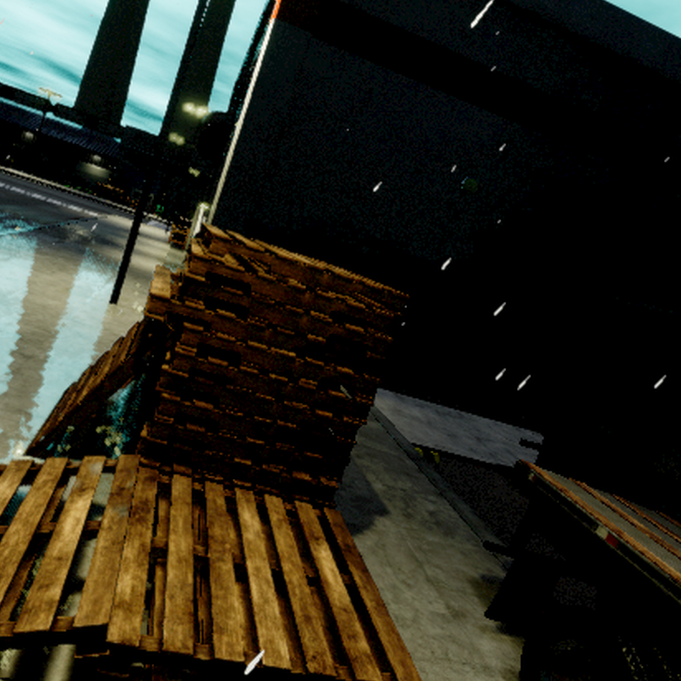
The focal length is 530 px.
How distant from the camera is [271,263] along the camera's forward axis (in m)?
4.63

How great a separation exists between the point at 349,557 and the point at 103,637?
2.20 meters

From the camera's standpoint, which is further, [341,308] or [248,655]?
[341,308]

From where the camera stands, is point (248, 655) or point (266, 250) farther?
point (266, 250)

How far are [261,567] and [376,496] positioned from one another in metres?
3.48

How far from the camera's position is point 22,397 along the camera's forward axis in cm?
612

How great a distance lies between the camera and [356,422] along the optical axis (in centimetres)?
520

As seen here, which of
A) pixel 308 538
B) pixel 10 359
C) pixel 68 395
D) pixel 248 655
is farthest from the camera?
pixel 10 359

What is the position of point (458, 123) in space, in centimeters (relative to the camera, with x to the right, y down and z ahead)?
(294, -555, 1342)

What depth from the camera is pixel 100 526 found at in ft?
11.9

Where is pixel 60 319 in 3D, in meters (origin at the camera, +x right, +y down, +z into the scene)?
(-5.36, -0.40, 9.53)

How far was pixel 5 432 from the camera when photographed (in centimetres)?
528

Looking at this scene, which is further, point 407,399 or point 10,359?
point 407,399

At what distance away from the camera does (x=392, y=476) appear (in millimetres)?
8195

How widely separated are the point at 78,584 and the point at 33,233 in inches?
706

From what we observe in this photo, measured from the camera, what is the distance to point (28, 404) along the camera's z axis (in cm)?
602

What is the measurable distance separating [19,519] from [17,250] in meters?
13.4

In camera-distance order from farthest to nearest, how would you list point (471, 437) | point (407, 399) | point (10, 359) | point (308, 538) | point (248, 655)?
1. point (407, 399)
2. point (471, 437)
3. point (10, 359)
4. point (308, 538)
5. point (248, 655)

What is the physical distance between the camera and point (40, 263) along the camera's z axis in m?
13.6

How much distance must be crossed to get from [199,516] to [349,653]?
1.74 m

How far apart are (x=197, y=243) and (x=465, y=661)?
4.55m

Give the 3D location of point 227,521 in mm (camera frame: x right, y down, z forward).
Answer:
(-945, 1459, 4370)

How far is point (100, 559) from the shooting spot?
3.27 m
